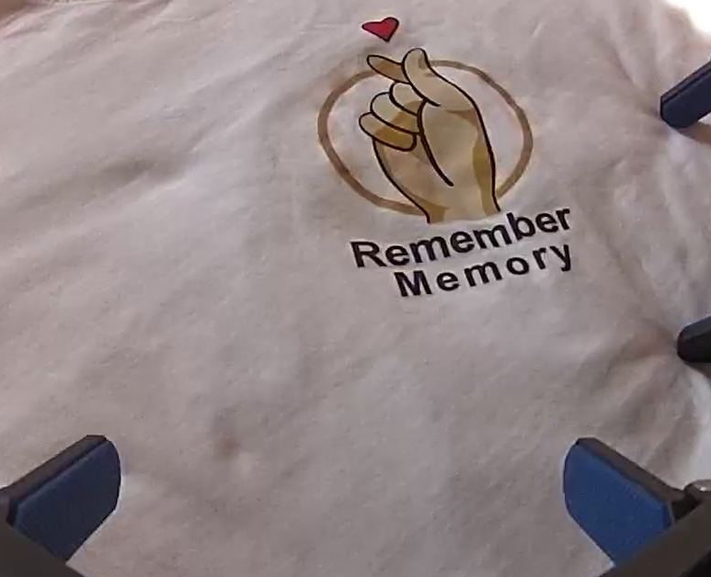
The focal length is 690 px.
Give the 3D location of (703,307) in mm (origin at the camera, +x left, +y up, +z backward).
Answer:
(-119, -7, -213)

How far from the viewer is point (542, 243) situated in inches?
8.84

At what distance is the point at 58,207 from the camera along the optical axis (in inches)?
9.17

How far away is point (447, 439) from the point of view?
190mm

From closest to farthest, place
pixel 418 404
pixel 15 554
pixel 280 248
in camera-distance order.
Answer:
pixel 15 554 < pixel 418 404 < pixel 280 248

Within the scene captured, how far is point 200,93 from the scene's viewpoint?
261 mm

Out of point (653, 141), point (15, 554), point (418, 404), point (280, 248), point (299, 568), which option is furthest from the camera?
point (653, 141)

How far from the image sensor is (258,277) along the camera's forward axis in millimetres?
217

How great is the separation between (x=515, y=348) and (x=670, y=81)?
0.509 ft

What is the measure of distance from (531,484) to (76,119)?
21.6cm

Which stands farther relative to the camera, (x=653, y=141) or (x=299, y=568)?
(x=653, y=141)

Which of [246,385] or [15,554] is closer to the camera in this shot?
[15,554]

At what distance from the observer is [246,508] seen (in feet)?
0.591

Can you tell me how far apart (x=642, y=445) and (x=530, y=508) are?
1.60 inches

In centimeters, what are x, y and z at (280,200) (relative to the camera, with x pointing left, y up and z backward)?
(2.6, 3.0, -23.3)

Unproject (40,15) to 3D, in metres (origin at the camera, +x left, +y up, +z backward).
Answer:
(0.155, 0.135, -0.295)

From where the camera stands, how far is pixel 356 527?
0.584 ft

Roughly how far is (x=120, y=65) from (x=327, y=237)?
130 millimetres

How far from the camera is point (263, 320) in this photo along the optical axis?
0.687ft

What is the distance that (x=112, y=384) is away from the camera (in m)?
0.198

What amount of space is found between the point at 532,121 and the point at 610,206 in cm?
4.6

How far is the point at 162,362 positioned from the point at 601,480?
0.434ft

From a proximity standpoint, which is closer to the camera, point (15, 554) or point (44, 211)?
point (15, 554)
